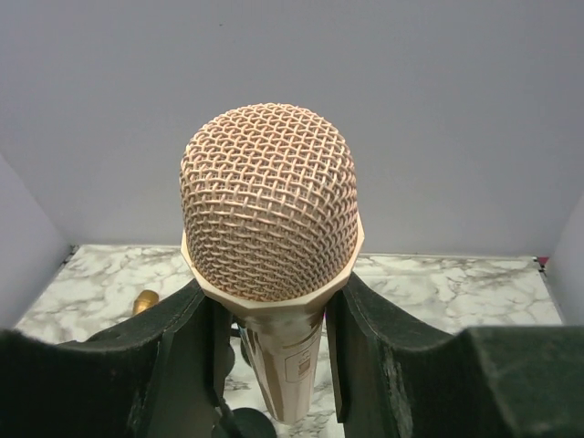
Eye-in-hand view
Prompt: Is it more than 150 cm from the camera to the spot at pixel [560, 181]? Yes or no?
Response: No.

Prompt: How far does the camera sit from the spot at pixel [22, 222], in cm? A rough figure will do. Tell me briefly.
Response: Roughly 84 cm from the viewpoint.

Prompt: Which sits closer to the camera, the spot at pixel [120, 40] or the spot at pixel [161, 210], in this frame? Tell me briefly.
Response: The closer one is the spot at pixel [120, 40].

Prompt: Which one is more in the foreground, the spot at pixel [248, 259] or the spot at pixel [191, 102]? Tell me briefly.
Response: The spot at pixel [248, 259].

Prompt: Depth of the spot at pixel [469, 95] from the viewer, in cm? A rough figure will do. Tell me briefly.
Response: Somewhere near 57 cm.

Prompt: Estimate the true distance between the spot at pixel [560, 181] and the spot at pixel [248, 259]. (in cm) A rough figure will do. Tell me briefly.
Response: Best guess: 76 cm.

Prompt: What's the 3D distance the spot at pixel [191, 102] to the spot at pixel [22, 222], in cm? A rough figure will do. Tell me briefly.
Response: Around 54 cm, point to point.

